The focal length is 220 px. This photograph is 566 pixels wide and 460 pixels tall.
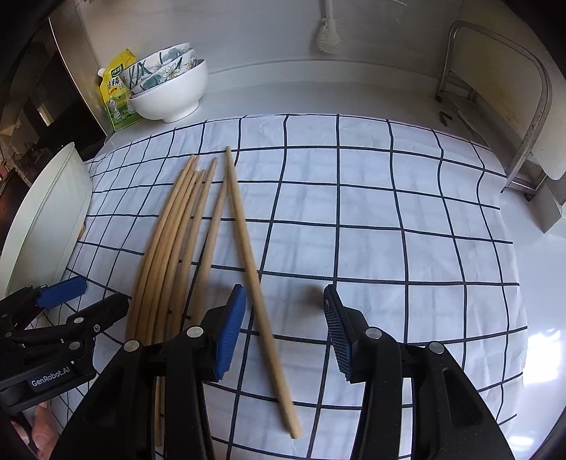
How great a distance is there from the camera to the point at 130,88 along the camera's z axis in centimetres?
19.2

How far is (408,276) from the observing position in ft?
0.398

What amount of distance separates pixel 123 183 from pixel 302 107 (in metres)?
0.248

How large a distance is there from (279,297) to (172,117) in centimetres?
31.6

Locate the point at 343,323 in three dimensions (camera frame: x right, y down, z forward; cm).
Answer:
(2.4, 3.4, 8.3)

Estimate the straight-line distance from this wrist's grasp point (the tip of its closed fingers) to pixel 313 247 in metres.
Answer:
0.039

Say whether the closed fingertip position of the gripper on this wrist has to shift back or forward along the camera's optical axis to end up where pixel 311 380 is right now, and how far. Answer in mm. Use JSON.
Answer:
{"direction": "back", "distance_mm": 27}

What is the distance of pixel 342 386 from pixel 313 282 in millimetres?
66

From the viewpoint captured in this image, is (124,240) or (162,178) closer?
(124,240)

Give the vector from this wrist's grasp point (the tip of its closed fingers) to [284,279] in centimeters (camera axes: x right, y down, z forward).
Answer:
(-0.1, -1.3, 0.4)

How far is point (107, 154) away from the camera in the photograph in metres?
0.258

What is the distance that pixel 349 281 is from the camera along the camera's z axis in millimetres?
127

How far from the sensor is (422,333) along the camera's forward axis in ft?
0.337

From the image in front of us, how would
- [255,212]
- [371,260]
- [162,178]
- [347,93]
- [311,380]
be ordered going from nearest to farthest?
1. [311,380]
2. [371,260]
3. [255,212]
4. [162,178]
5. [347,93]

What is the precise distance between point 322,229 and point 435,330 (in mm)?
102

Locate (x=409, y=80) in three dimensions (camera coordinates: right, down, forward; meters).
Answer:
(0.203, -0.261, 0.235)

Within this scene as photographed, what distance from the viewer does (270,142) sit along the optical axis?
18.5cm

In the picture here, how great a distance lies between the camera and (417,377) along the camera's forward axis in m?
0.057

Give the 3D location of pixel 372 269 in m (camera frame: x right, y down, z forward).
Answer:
(0.055, 0.018, 0.128)

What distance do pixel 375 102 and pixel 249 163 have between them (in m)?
0.206

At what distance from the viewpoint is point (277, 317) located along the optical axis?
0.123m

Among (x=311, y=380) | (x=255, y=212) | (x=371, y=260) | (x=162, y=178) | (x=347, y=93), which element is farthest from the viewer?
(x=347, y=93)

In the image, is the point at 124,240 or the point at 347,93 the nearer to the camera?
the point at 124,240

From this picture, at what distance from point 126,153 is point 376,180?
319 mm

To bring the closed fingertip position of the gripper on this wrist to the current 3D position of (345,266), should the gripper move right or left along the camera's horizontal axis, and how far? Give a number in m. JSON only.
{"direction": "right", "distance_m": 0.037}

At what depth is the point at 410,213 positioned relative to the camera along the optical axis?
0.469 ft
